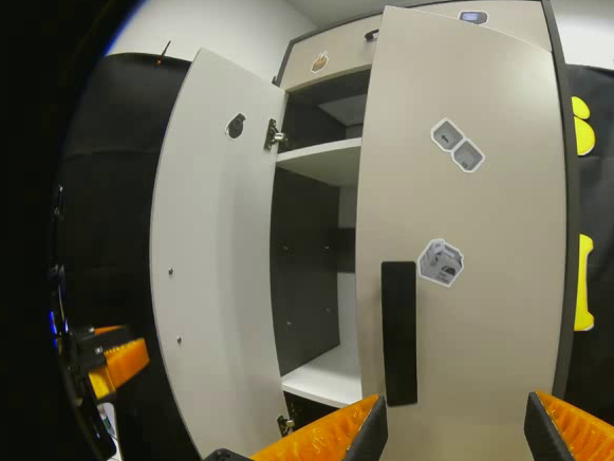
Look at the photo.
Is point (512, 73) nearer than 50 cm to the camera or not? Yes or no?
yes
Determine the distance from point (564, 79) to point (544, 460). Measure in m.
~0.500 m
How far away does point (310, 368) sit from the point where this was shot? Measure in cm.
Its depth is about 62.2 cm.
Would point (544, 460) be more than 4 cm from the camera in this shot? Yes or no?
yes
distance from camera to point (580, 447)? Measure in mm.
I'd say 51 mm.
